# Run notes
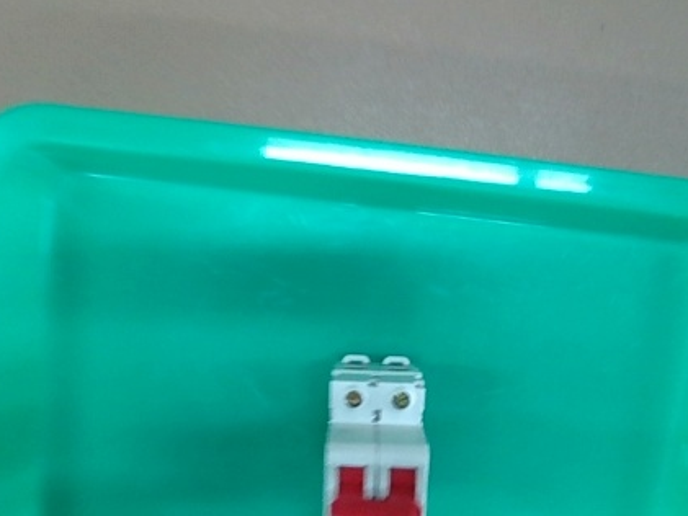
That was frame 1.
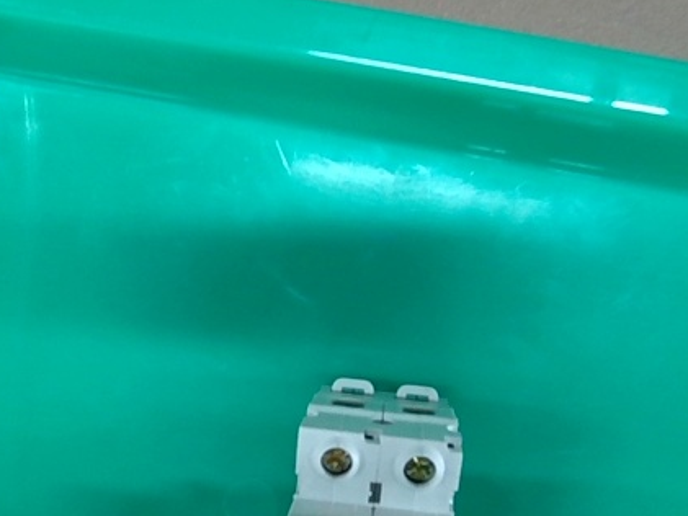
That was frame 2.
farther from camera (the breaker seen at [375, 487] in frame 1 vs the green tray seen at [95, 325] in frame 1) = green tray
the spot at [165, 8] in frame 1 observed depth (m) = 0.269
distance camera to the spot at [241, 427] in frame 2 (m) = 0.181
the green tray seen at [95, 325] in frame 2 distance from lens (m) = 0.183
